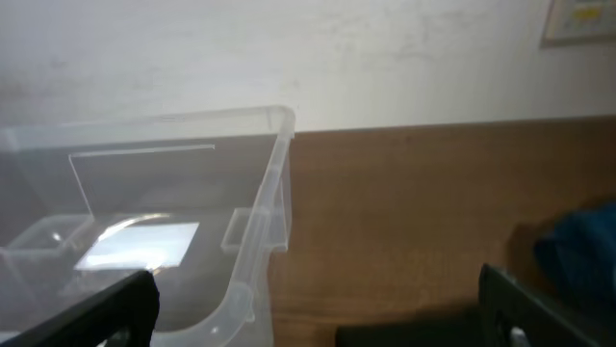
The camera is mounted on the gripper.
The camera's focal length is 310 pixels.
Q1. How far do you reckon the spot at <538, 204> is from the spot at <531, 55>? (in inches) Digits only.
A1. 11.5

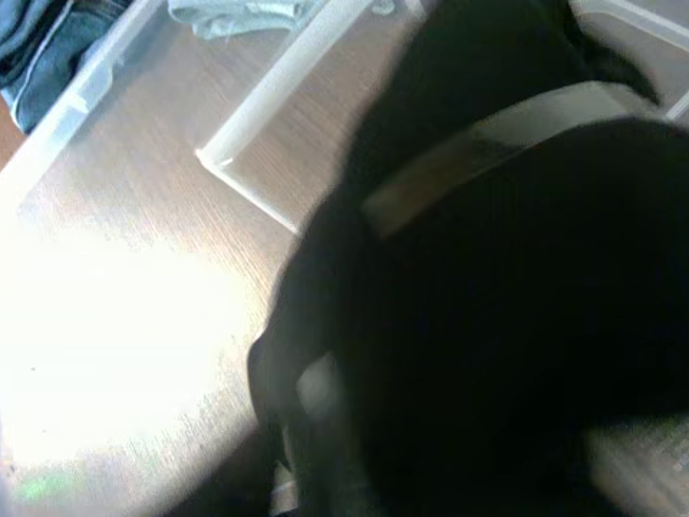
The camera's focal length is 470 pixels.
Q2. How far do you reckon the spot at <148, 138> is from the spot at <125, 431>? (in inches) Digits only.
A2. 8.0

